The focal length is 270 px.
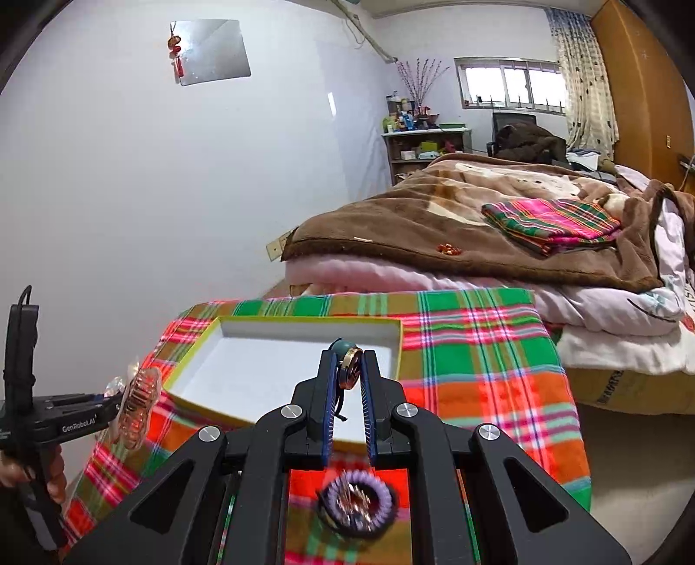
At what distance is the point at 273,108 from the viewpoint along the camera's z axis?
3.593ft

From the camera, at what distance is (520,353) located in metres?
0.247

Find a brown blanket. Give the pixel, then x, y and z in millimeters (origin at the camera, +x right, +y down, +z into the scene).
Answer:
[456, 217], at (299, -202, 656)

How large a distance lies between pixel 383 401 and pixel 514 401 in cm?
20.7

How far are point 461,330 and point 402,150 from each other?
229.3cm

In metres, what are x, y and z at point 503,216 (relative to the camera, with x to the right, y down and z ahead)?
(0.414, -0.198, 0.593)

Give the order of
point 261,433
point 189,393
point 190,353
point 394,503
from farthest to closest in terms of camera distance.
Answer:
point 190,353
point 189,393
point 394,503
point 261,433

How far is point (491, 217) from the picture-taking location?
0.628 meters

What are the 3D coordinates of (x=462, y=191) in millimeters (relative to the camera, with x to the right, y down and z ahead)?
(385, -331, 776)

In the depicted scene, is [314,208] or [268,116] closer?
[268,116]

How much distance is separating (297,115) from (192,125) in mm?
642

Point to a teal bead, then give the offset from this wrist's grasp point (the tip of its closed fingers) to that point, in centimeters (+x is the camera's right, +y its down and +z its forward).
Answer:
(342,347), offset (-0.2, -1.1, -0.4)

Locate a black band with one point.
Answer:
(356, 503)

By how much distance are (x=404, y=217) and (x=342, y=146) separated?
4.190ft

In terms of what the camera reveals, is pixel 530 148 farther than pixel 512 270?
Yes

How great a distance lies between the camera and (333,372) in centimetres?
10.2

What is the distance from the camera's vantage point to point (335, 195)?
1637 mm

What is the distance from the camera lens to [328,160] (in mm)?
1520

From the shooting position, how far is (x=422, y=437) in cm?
6.2

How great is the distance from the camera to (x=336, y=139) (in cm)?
154.7
